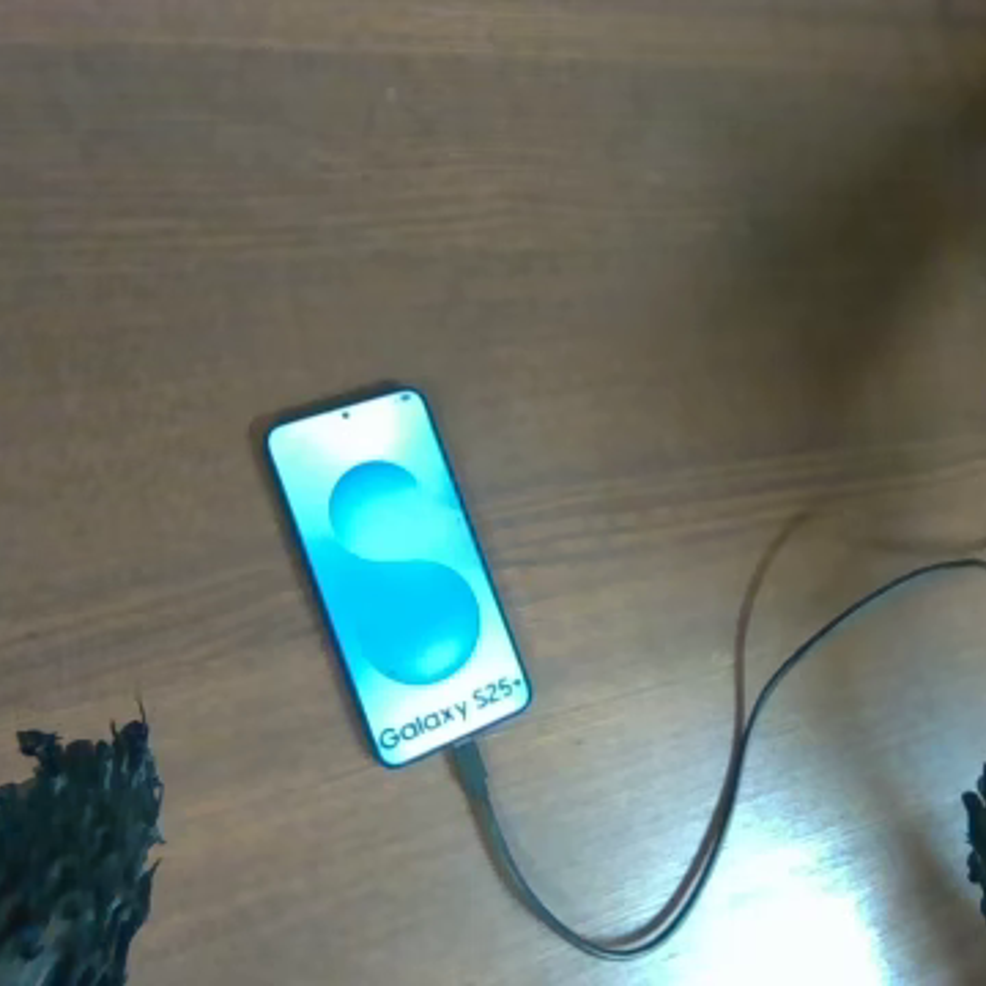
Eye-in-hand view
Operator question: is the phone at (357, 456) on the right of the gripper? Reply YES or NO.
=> NO
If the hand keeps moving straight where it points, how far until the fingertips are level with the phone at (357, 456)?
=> ~11.6in
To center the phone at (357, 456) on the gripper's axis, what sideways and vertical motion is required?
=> 3.9in to the left; 3.4in down
